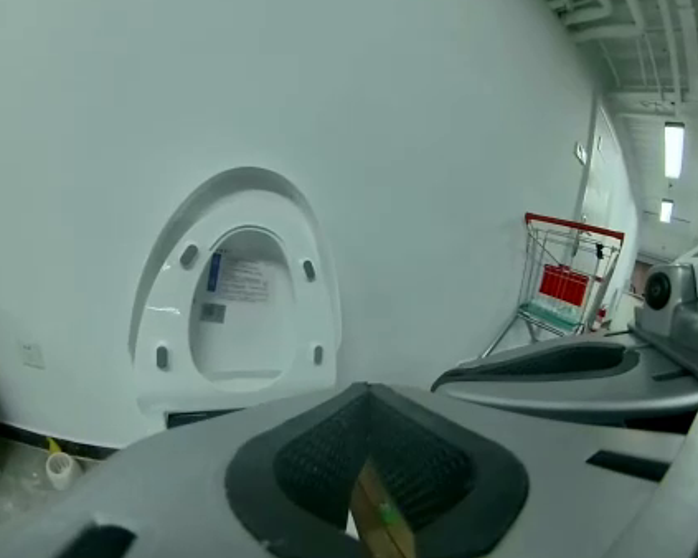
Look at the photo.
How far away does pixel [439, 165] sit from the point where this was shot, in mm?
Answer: Maybe 731 mm.
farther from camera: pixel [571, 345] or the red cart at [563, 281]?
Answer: The red cart at [563, 281] sits farther back.
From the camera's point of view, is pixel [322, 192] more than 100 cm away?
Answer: No
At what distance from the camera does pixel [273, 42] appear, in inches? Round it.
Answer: Somewhere near 17 in.
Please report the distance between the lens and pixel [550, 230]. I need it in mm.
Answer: Somewhere near 1039 mm.
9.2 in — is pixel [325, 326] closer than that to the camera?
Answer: No
